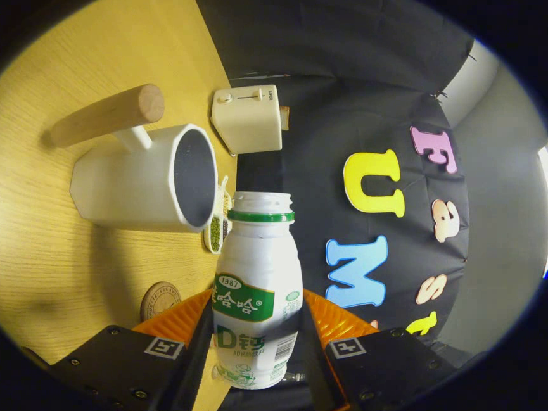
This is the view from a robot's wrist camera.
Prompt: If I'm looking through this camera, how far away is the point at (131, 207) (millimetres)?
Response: That's 113 millimetres.

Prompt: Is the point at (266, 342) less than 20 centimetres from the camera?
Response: Yes.

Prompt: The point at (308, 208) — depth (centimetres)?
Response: Depth: 74.4 centimetres.

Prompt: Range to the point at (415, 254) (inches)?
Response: Its depth is about 27.5 inches.

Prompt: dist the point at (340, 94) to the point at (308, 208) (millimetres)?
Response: Straight line: 655 millimetres.

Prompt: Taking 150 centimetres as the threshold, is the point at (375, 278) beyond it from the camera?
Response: No.

